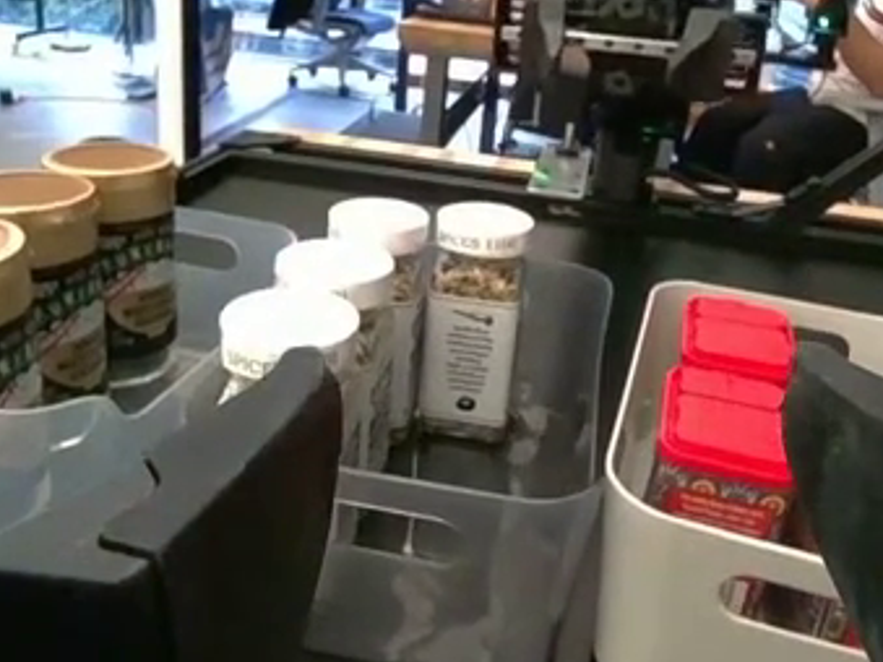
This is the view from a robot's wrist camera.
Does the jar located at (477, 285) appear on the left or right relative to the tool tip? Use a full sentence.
The lateral correction needed for the jar located at (477, 285) is to the left.
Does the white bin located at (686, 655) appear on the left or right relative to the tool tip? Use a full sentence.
The lateral correction needed for the white bin located at (686, 655) is to the right.
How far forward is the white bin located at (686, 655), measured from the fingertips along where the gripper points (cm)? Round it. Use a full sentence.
Looking down the gripper's axis, the fingertips are behind the white bin located at (686, 655) by 11 cm.
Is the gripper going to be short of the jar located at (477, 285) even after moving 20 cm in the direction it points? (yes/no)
Yes
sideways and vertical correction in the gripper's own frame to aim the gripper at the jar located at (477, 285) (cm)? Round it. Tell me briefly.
It's 1 cm left and 9 cm down.
